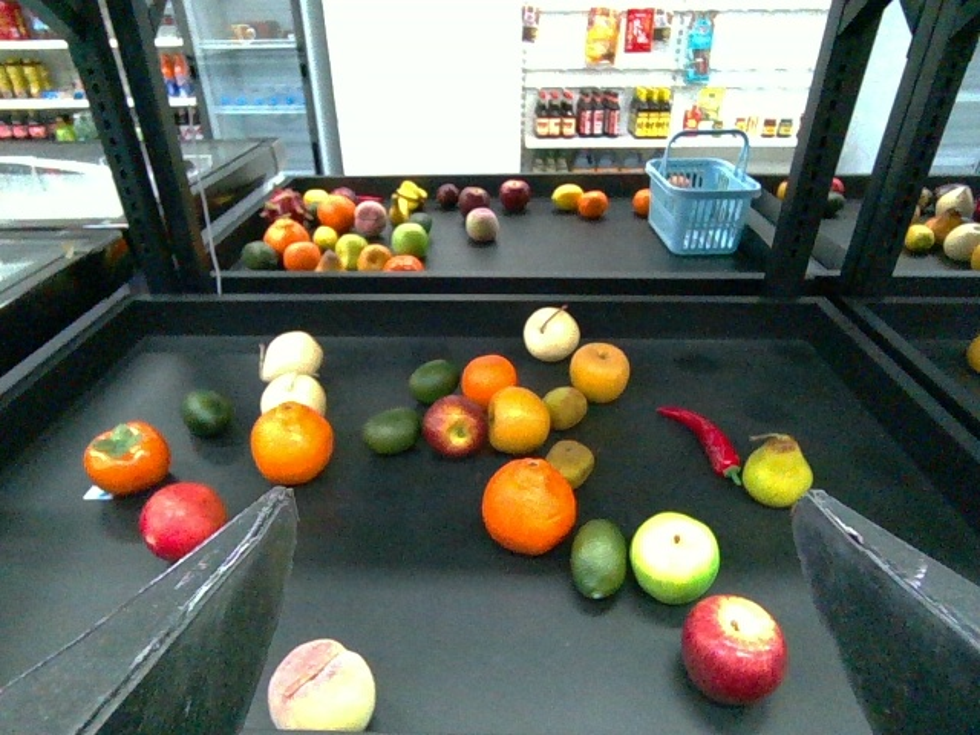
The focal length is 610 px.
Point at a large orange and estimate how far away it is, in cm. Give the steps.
Location: (529, 501)
Endpoints: (494, 474), (561, 541)
Size in pixels = sqrt((561 - 494)^2 + (541 - 474)^2) = 95 px
Real size: about 9.7 cm
Depth = focal length * real size / size in pixels = 610 * 9.7 / 95 = 62.3 cm
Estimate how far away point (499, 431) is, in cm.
76.3
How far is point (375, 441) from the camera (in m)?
0.771
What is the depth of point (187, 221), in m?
1.043
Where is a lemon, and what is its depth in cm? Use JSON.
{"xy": [567, 195], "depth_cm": 172.5}
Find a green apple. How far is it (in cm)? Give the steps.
Location: (676, 558)
Endpoints: (633, 538), (713, 578)
Size in pixels = sqrt((713 - 633)^2 + (578 - 538)^2) = 89 px
Real size: about 8.3 cm
Depth = focal length * real size / size in pixels = 610 * 8.3 / 89 = 56.9 cm
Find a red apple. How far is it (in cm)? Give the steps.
Location: (732, 643)
Endpoints: (735, 596), (735, 705)
Size in pixels = 705 - 596 = 109 px
Real size: about 8.4 cm
Depth = focal length * real size / size in pixels = 610 * 8.4 / 109 = 47.0 cm
